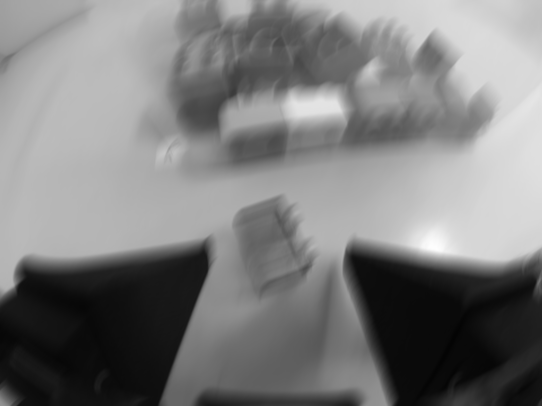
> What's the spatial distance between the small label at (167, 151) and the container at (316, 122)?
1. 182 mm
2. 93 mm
2
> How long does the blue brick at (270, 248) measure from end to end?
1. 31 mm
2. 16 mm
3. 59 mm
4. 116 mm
1
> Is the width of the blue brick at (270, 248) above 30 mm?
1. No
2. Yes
1
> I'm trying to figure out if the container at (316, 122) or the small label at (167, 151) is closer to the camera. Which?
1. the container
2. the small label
1
